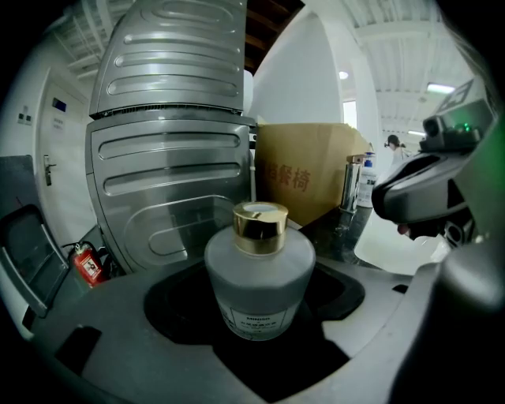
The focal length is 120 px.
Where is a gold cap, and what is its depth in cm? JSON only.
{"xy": [258, 222], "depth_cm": 7.5}
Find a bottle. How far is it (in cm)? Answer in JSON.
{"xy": [260, 263], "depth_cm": 7.4}
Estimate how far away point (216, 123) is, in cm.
30.6
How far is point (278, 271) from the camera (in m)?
0.069
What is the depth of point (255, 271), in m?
0.068
